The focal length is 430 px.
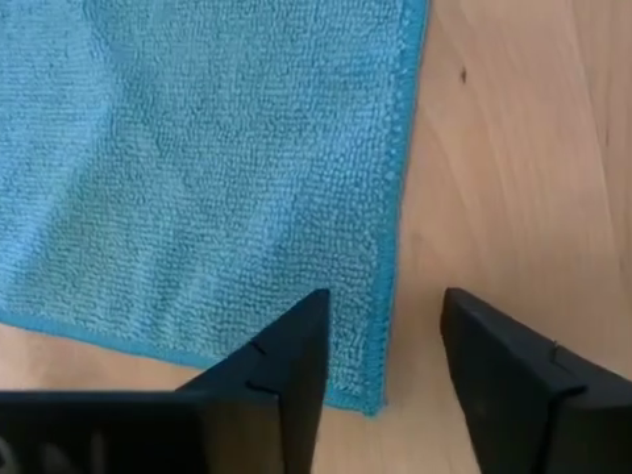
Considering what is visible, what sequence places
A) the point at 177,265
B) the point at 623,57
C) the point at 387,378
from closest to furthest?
the point at 623,57
the point at 387,378
the point at 177,265

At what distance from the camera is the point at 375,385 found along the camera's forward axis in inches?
4.01

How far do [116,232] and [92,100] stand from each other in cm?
4.1

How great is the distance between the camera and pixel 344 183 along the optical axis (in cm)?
10.5

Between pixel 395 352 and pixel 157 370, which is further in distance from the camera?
pixel 157 370

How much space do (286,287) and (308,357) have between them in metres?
0.04

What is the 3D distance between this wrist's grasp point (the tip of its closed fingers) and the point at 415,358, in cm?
1.4

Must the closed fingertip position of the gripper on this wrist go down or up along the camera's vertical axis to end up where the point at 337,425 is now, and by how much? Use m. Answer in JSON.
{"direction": "down", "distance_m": 0.027}

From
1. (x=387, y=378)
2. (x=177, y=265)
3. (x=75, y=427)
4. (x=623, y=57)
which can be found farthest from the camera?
(x=177, y=265)

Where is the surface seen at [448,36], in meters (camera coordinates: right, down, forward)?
(0.030, -0.045, 0.093)

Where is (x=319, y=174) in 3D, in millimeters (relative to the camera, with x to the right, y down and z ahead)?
(1, -16, 107)

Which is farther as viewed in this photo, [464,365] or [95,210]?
[95,210]

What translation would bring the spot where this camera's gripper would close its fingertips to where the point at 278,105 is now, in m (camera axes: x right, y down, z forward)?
(-0.028, -0.054, 0.004)

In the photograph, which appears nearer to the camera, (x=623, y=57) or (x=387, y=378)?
(x=623, y=57)

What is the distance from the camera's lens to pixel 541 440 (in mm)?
60

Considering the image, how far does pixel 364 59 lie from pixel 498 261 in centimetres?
5.7

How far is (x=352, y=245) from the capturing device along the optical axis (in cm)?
10.4

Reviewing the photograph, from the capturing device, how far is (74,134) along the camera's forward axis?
0.456 ft

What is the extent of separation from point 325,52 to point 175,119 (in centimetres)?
4.7

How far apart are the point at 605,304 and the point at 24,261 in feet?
0.55

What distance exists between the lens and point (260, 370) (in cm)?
6.6

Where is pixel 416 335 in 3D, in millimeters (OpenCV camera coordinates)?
(24, 23, 98)

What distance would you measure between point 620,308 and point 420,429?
51 millimetres

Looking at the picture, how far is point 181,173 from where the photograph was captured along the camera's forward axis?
12.4 centimetres

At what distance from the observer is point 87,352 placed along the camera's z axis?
0.14 metres

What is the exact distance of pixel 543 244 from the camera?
0.283 ft

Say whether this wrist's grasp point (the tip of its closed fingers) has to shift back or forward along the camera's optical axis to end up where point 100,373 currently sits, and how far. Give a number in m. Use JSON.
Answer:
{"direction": "forward", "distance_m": 0.029}
